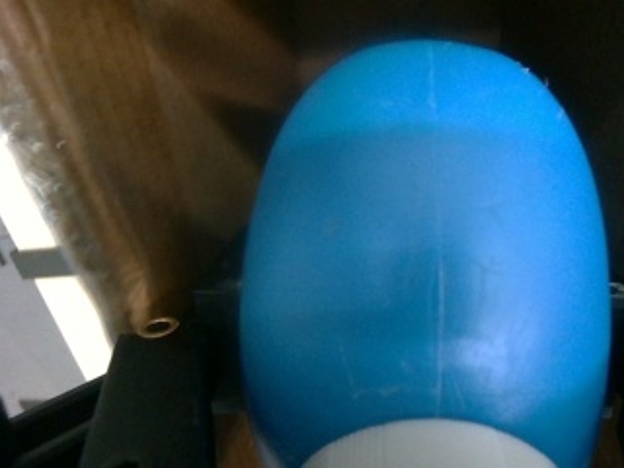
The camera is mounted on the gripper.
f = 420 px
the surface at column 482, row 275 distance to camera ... 62 mm
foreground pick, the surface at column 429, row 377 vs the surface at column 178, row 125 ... the surface at column 429, row 377
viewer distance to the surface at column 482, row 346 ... 61 mm
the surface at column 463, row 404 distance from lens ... 60 mm
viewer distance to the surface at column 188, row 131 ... 87 mm
